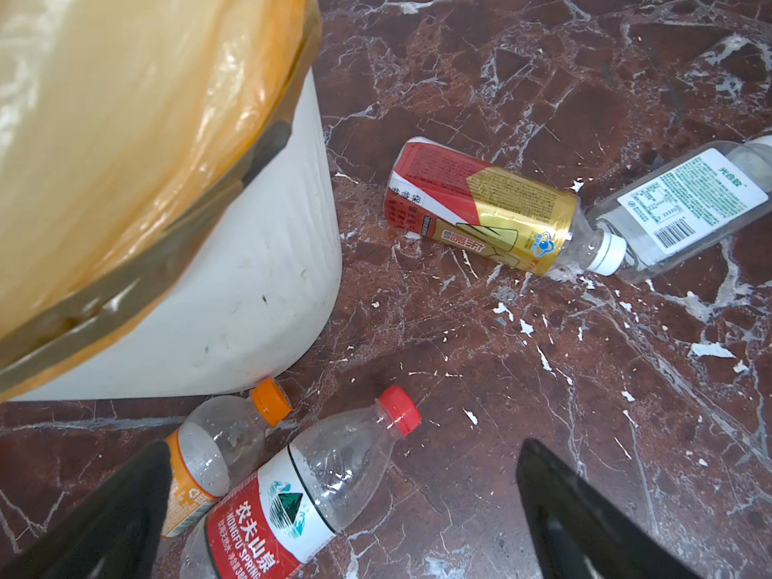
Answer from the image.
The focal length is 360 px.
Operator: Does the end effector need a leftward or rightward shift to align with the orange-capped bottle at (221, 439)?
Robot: left
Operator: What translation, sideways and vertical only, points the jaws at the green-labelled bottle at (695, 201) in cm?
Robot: 28.0 to the right, 0.1 up
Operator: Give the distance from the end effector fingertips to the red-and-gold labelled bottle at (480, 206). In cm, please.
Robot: 22.8
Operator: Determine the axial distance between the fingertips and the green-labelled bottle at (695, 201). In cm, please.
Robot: 20.4
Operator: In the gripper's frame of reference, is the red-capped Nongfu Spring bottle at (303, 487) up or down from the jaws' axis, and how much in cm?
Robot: 13.6 down
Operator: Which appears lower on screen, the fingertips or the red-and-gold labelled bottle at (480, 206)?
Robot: The fingertips
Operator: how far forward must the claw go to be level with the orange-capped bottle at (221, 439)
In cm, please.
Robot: 11.4
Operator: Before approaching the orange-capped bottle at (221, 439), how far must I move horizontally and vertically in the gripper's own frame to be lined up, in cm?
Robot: 8.5 to the left, 13.5 down
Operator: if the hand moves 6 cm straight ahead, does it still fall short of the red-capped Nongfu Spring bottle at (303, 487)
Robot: Yes
